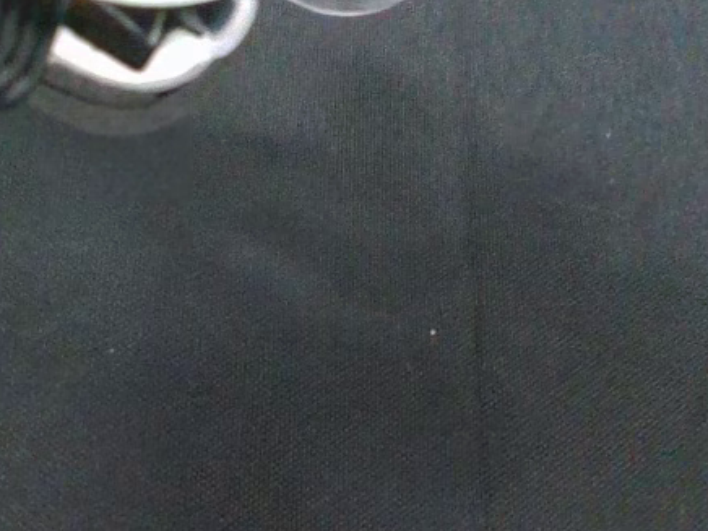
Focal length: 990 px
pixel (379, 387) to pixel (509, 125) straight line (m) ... 0.059
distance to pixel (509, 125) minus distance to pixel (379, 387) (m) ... 0.028
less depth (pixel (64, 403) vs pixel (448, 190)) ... pixel (64, 403)
